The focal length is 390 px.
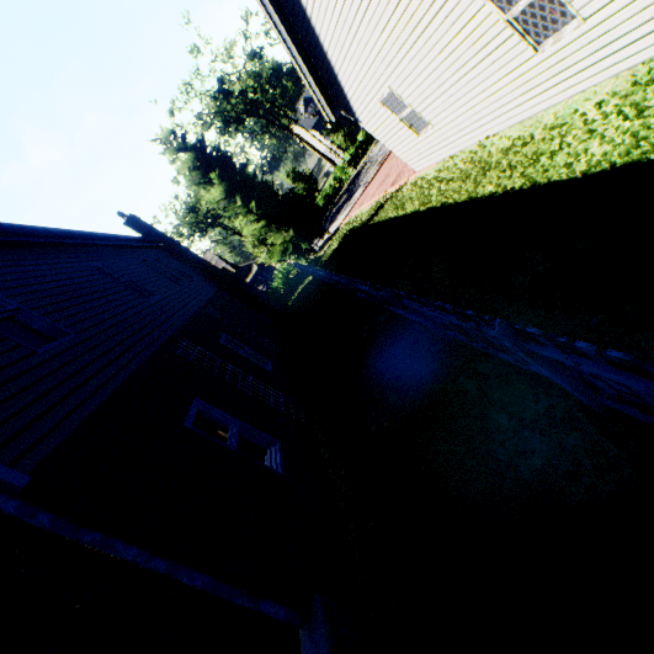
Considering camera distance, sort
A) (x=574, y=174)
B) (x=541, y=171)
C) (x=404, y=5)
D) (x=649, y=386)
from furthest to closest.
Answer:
1. (x=404, y=5)
2. (x=541, y=171)
3. (x=574, y=174)
4. (x=649, y=386)

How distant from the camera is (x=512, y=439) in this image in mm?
3895

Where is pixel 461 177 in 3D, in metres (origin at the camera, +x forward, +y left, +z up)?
(8.83, -3.13, 3.47)

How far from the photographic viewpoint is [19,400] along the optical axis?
159 inches

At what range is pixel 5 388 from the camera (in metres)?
4.09

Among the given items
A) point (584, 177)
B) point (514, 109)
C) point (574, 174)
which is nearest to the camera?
point (584, 177)

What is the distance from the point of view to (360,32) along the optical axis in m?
8.49

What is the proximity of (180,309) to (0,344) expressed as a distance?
618cm

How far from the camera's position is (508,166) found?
7010mm

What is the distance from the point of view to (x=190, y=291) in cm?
1388

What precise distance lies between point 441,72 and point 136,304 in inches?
327

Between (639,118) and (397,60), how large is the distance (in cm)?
570

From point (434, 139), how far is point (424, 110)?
1172 millimetres

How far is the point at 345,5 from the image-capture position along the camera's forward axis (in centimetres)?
800

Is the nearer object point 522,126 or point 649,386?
point 649,386

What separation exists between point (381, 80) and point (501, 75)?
3551 mm

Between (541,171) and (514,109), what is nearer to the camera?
(541,171)

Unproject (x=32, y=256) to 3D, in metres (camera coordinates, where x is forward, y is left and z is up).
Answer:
(7.83, 5.64, 1.38)

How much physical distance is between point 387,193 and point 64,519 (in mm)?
15761

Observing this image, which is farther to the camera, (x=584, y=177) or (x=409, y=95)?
(x=409, y=95)

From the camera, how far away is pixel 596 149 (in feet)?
16.9

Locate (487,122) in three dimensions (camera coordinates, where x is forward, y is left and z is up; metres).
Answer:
(8.60, -3.67, 4.67)

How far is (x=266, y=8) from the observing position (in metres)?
9.10
